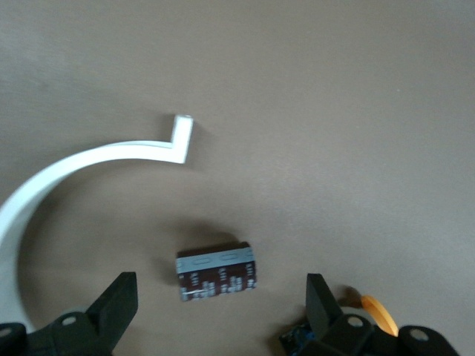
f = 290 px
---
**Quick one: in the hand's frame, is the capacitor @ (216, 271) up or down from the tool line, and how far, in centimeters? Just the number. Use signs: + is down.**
-0.8

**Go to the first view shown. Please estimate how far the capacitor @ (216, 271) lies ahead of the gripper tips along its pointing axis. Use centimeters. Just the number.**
0.8

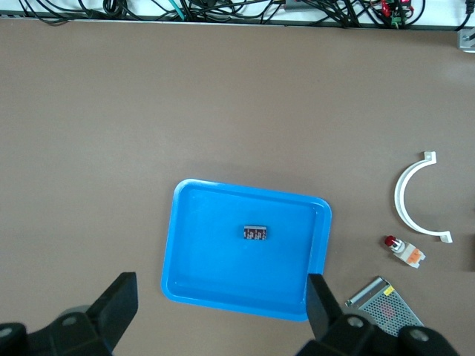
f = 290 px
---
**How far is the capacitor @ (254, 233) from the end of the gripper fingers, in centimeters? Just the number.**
44.8

